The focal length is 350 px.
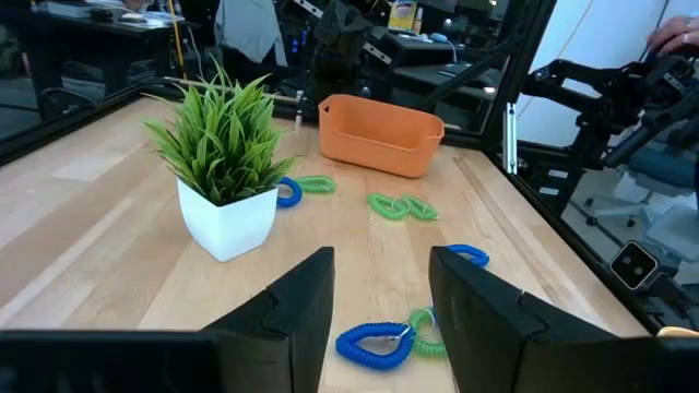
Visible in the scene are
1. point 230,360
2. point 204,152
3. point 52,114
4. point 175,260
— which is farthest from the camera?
point 52,114

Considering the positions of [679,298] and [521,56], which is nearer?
[679,298]

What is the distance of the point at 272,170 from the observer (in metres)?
0.317

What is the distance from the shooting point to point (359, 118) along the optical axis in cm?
67.2

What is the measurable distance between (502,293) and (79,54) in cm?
196.5

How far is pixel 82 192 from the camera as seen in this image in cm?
39.0

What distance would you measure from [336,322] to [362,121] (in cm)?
45.6

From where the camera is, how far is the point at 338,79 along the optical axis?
0.690m

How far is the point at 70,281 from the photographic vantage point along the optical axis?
28.2 cm

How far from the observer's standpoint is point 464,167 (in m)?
0.669

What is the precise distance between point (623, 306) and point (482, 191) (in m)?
0.253

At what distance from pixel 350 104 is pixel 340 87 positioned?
0.185 ft

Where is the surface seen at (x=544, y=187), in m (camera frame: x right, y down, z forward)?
(0.450, -0.031, 0.824)

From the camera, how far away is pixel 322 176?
20.29 inches

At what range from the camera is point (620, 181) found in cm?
307.7

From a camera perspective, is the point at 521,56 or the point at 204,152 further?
the point at 521,56

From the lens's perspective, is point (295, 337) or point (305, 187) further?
point (305, 187)

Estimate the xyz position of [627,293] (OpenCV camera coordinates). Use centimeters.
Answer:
(30.6, 10.4, 39.0)

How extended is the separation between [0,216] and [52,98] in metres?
0.336

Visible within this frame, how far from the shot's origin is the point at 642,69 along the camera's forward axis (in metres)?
0.679

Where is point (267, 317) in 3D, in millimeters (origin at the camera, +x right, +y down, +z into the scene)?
(-15, 21, 63)

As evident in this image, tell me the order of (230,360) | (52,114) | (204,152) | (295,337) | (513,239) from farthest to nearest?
(52,114)
(513,239)
(204,152)
(295,337)
(230,360)

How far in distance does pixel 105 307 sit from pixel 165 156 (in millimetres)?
125
